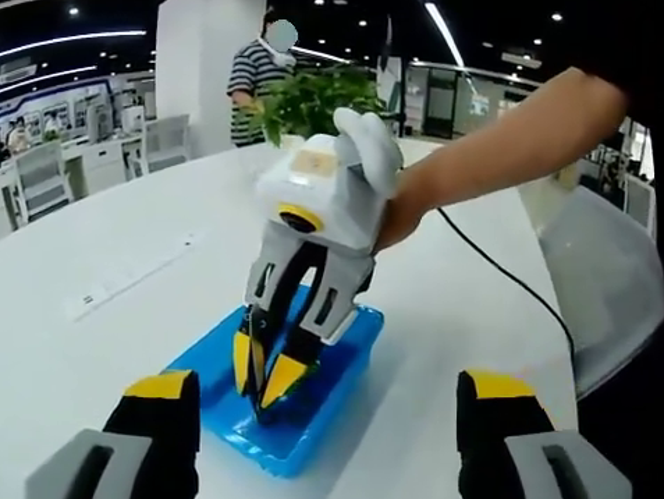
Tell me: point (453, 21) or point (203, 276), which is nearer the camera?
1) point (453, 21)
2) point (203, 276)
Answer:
2)
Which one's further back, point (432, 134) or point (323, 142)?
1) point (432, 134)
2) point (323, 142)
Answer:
1)
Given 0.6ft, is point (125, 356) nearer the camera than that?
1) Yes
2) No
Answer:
2)
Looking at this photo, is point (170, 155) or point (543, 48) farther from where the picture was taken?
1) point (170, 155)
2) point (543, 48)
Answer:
2)
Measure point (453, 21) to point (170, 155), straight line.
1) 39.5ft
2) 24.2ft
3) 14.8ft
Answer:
3)
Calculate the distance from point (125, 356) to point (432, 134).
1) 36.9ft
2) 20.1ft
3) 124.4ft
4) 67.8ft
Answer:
2)
